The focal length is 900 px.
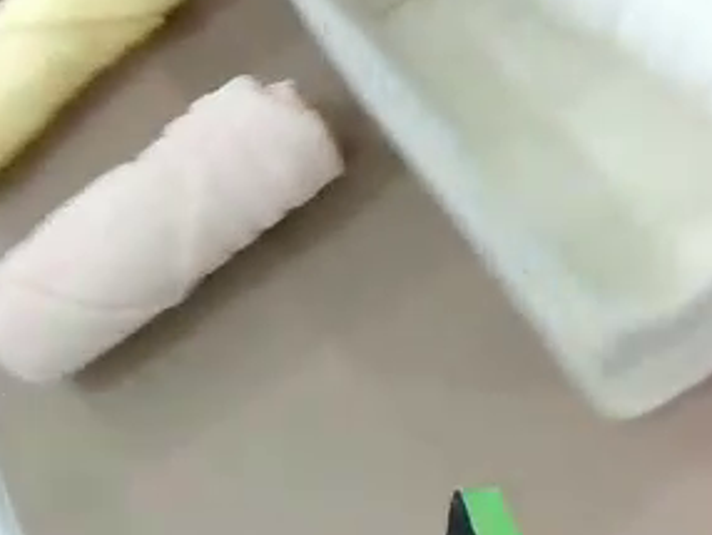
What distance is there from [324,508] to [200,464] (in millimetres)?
75

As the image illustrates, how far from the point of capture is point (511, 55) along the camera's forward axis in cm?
46.9

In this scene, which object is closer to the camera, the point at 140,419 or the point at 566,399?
the point at 566,399

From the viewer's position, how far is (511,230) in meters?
0.322

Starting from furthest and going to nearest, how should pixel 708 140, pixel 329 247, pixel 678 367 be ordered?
pixel 329 247, pixel 708 140, pixel 678 367

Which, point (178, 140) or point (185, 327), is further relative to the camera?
point (185, 327)

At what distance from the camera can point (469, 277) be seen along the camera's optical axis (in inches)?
17.50

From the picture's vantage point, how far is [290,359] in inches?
18.31

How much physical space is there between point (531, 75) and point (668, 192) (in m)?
0.095

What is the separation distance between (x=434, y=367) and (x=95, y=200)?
19.3 cm

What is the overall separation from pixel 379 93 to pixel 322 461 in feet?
0.601

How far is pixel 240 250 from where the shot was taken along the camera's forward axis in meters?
0.466

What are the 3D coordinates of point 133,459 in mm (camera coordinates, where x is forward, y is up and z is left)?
(480, -105, 121)

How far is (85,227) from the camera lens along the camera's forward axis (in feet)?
1.489

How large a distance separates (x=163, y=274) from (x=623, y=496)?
0.248 m

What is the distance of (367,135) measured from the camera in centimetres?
48.9

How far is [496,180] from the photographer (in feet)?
1.481

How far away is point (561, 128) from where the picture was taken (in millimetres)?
449

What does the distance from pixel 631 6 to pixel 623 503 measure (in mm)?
218

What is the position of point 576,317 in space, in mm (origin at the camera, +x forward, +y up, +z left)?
(317, -17, -79)

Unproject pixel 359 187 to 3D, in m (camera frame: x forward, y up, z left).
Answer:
(0.480, 0.042, -0.003)

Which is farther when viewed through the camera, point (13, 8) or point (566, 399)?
point (13, 8)

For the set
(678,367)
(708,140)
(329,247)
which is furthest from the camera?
(329,247)
